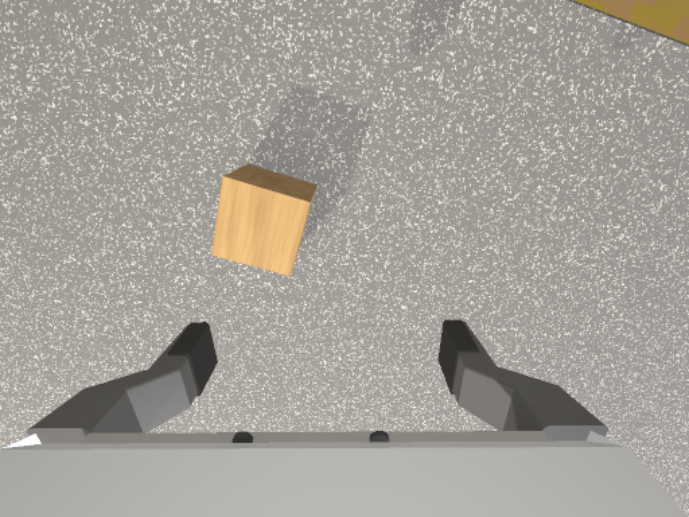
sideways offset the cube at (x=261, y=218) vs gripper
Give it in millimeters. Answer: Left by 45 millimeters.
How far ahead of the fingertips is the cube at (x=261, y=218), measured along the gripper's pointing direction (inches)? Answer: 3.2 inches.
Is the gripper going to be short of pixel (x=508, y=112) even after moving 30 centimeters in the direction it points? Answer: No.
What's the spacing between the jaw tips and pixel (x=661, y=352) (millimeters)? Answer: 370 millimeters.
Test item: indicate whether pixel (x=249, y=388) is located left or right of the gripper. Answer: Left.
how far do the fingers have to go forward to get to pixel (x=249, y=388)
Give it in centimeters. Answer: 13.6 centimeters.
